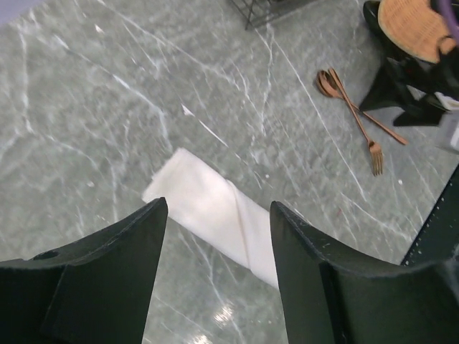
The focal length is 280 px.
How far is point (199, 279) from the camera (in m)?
0.383
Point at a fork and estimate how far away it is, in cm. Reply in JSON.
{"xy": [375, 150], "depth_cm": 47.8}
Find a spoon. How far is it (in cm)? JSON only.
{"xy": [327, 86], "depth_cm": 49.2}
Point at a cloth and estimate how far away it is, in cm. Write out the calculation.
Location: (204, 202)
Edges: (208, 242), (242, 193)
Size in the image = sqrt((242 - 208)^2 + (242 - 193)^2) = 60 px
Real size: about 8.3 cm
Depth = focal length * real size / size in the image = 280 * 8.3 / 60 = 38.7 cm
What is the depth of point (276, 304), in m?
0.395
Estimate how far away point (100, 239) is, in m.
0.090
